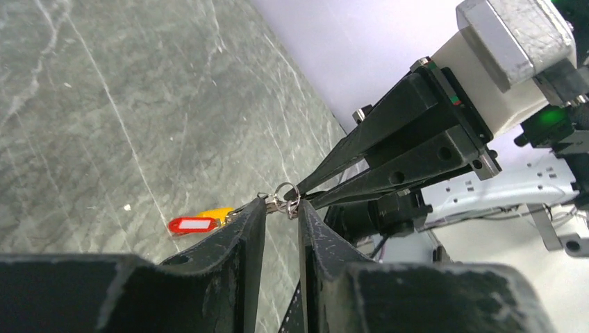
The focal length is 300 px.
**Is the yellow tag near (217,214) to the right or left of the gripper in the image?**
Left.

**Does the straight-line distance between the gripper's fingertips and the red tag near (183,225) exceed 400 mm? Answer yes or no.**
No.

